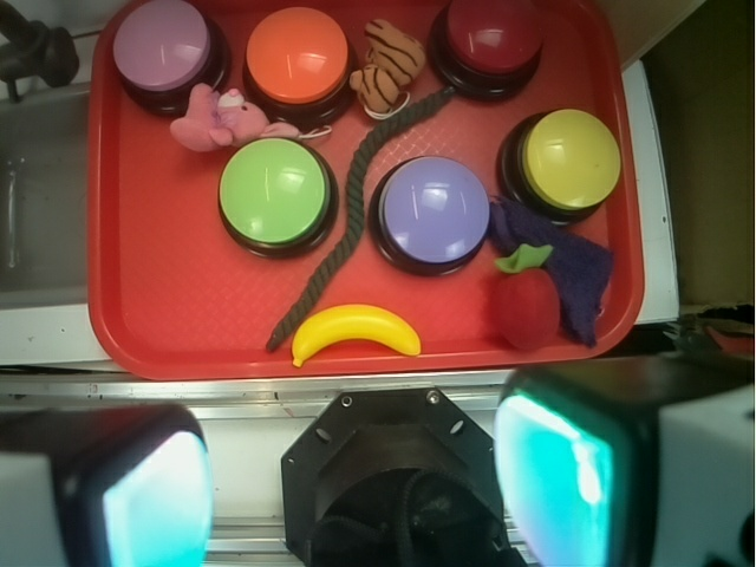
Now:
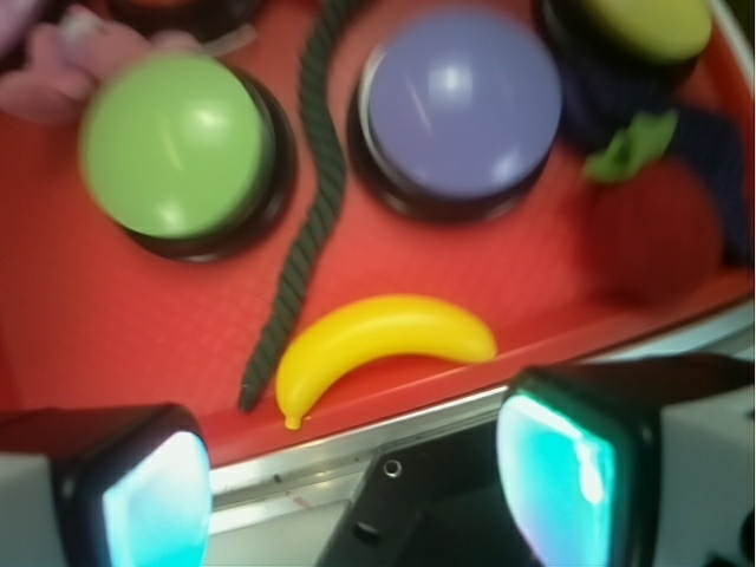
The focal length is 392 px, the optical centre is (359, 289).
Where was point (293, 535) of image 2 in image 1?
[276, 434]
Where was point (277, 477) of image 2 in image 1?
[276, 395]
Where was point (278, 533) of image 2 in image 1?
[267, 431]
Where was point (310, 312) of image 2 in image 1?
[322, 303]
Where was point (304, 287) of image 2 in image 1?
[322, 288]
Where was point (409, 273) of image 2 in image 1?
[384, 296]
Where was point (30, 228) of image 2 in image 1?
[158, 206]
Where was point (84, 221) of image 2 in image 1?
[197, 213]
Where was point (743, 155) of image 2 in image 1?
[605, 276]
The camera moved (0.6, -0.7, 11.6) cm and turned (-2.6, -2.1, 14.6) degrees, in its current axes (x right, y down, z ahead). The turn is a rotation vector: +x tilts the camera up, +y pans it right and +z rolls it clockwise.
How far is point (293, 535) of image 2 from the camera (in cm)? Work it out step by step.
In image 1: (276, 434)
Lens distortion: too large to triangulate
Estimated depth ≈ 16.9 cm
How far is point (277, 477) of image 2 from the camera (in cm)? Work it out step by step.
In image 1: (276, 395)
Lens distortion: small
With the camera's turn undone = (276, 395) rotated by (2.6, 2.1, -14.6) degrees = (318, 391)
Parallax in y = 391 - 477 = -86 px
Pixels from centre = 391 - 289 = 102 px
Depth = (focal length · move down - pixels from centre · move ahead) / parallax = (392 · (-0.7) - 102 · 11.6) / (-86) = (-274.4 - 1183.2) / (-86) = -1457.6 / (-86) = 16.9 cm
